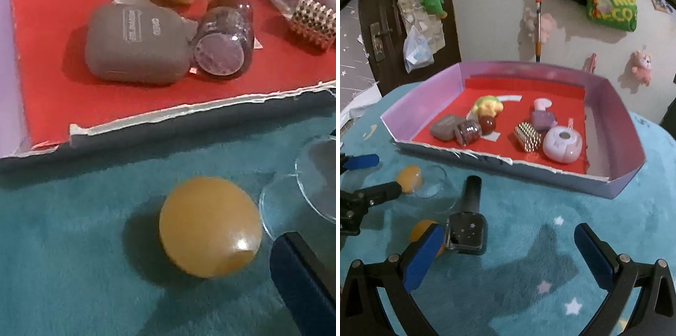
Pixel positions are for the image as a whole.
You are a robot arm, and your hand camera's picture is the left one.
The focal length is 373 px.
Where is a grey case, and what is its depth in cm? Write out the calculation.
Location: (135, 43)
Opposite edges: (85, 38), (192, 49)
Size in pixels = √((192 - 85)² + (49 - 38)²) = 108 px
Actual size ≈ 5.0 cm
Distance from the camera = focal length × actual size / size in pixels = 373 × 5.0 / 108 = 17.3 cm
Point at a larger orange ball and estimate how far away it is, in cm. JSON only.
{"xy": [210, 228], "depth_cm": 12.4}
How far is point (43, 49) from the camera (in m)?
0.186
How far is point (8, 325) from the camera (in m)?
0.114
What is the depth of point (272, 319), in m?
0.121
